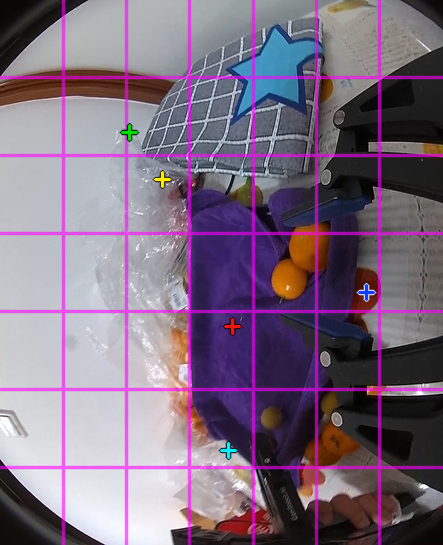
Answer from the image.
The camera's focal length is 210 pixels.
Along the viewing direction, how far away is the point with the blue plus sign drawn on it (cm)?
I'd say 13.7 cm.
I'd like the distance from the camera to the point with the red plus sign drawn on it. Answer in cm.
It's roughly 27.2 cm from the lens.
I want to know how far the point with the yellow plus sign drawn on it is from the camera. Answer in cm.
About 26.7 cm.
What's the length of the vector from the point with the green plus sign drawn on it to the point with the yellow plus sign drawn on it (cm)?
I get 15.1 cm.
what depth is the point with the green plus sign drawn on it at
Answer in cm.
The depth is 28.9 cm.
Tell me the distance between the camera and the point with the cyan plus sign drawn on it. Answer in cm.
30.6 cm from the camera.
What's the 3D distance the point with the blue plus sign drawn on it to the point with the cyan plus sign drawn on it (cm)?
It's about 40.2 cm.
